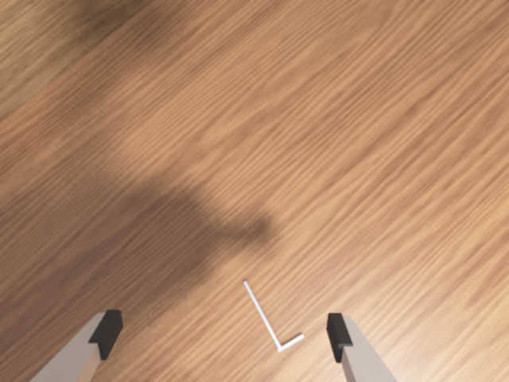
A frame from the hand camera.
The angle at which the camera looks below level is 72 deg.
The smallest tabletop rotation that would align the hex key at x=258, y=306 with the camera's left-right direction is 60 deg.
